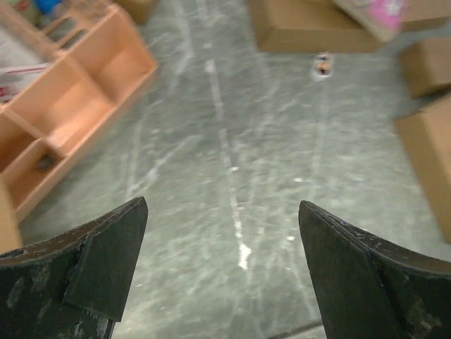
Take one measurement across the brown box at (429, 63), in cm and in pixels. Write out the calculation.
Real size ≈ 10.1 cm
Endpoints: (422, 40), (438, 90)
Size in the image = √((438 − 422)² + (90 − 40)²) = 52 px
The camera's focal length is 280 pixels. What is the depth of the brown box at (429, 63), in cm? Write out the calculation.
Distance from the camera = focal length × real size ÷ size in the image = 280 × 10.1 ÷ 52 = 54.4 cm
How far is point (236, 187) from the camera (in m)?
0.42
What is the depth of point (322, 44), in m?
0.47
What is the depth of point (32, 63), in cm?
33.8
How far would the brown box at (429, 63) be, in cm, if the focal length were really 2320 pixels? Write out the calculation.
Distance from the camera = focal length × real size ÷ size in the image = 2320 × 10.1 ÷ 52 = 450.6 cm
